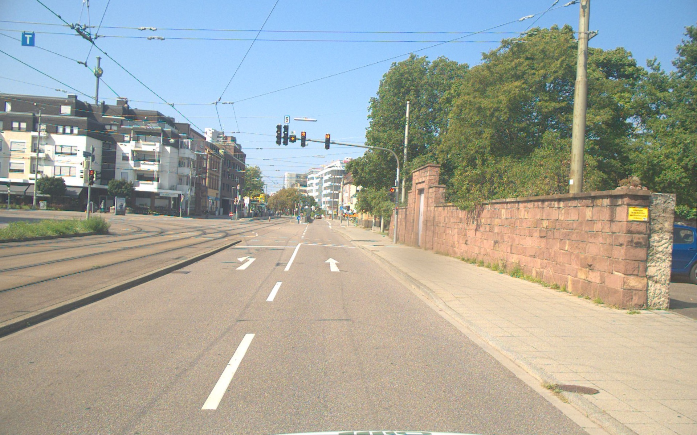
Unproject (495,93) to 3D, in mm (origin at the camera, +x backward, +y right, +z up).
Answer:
(-32034, 7740, 6278)

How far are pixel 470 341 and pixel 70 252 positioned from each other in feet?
48.7

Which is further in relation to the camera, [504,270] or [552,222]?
[504,270]

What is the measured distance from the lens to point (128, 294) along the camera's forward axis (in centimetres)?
1093

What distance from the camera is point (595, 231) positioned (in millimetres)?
11123

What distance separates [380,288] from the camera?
12.7 metres

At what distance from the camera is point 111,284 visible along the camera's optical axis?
38.0ft

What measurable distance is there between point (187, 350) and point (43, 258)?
11010mm

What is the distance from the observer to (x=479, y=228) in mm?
19063

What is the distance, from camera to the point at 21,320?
7696 millimetres

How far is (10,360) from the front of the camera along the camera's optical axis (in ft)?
19.7

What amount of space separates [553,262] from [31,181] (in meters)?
82.6

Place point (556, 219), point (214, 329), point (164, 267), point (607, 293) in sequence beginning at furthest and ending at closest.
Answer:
point (164, 267)
point (556, 219)
point (607, 293)
point (214, 329)

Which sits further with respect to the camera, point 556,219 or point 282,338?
point 556,219

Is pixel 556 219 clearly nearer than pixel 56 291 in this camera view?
No

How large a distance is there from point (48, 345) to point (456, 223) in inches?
678

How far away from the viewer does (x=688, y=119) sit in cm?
3102

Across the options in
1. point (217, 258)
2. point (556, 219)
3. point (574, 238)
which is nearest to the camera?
point (574, 238)

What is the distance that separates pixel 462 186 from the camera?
772 inches

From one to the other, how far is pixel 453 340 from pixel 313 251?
17.2 meters

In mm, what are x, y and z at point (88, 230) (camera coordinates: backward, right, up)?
(-27981, -12687, -754)

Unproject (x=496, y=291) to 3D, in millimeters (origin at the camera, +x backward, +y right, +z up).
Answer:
(-11589, 2804, -1474)

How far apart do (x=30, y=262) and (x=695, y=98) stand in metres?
29.3
